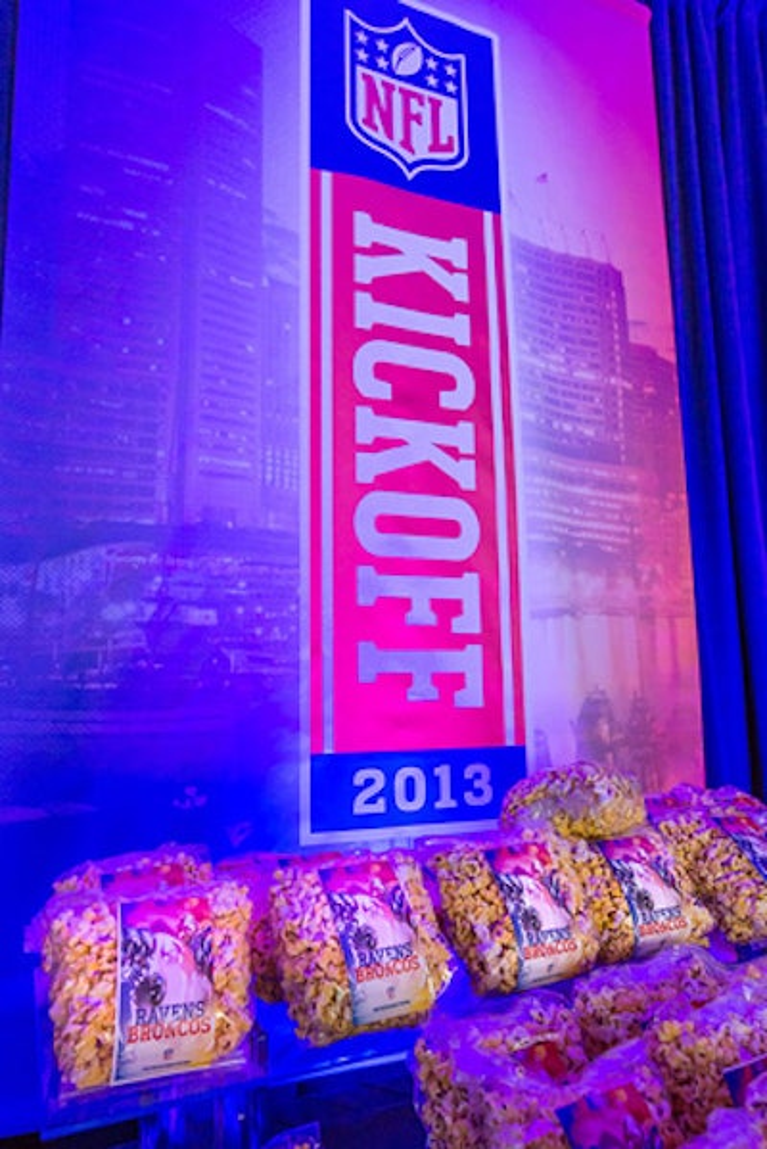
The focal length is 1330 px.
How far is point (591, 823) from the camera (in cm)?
154.8
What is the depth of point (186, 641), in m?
1.700
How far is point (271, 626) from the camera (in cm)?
175.8
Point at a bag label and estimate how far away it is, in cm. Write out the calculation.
Location: (163, 988)
Endpoints: (158, 1075), (171, 898)
Apparent span = √((171 - 158)² + (1075 - 898)²) = 177 px
Physical span ≈ 16.0 cm
Depth = focal length × physical span / apparent span = 1330 × 16.0 / 177 = 120.2 cm
